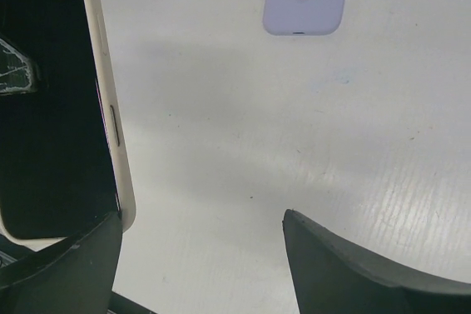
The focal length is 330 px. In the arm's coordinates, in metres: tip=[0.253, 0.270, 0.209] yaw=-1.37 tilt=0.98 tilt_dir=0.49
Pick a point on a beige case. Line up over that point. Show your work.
Beige case: at (127, 198)
Going straight down, the gripper lands at: (279, 204)
Error right in the image ≈ -0.030 m
Error up in the image ≈ 0.009 m
Image right, in the arm's axes = (cos(yaw), sin(yaw)) = (cos(-1.37), sin(-1.37)) = (0.199, -0.980)
Image up, in the arm's axes = (-sin(yaw), cos(yaw)) = (0.980, 0.199)
Move = error right × image right + error up × image up = -0.030 × (0.199, -0.980) + 0.009 × (0.980, 0.199) = (0.003, 0.031) m
Goal = tip + move = (0.253, 0.270) + (0.003, 0.031) = (0.256, 0.301) m
Distance to move = √(0.003² + 0.031²) = 0.031 m
Lined up already (within 0.02 m)? 0.031 ≥ 0.02, so no
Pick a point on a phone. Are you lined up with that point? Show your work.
Phone: at (56, 154)
Going straight down, the gripper lands at: (279, 204)
Error right in the image ≈ -0.064 m
Error up in the image ≈ 0.030 m
Image right, in the arm's axes = (cos(yaw), sin(yaw)) = (cos(-1.37), sin(-1.37)) = (0.199, -0.980)
Image up, in the arm's axes = (-sin(yaw), cos(yaw)) = (0.980, 0.199)
Move = error right × image right + error up × image up = -0.064 × (0.199, -0.980) + 0.030 × (0.980, 0.199) = (0.017, 0.069) m
Goal = tip + move = (0.253, 0.270) + (0.017, 0.069) = (0.270, 0.339) m
Distance to move = √(0.017² + 0.069²) = 0.071 m
Lined up (within 0.02 m)? 0.071 ≥ 0.02, so no
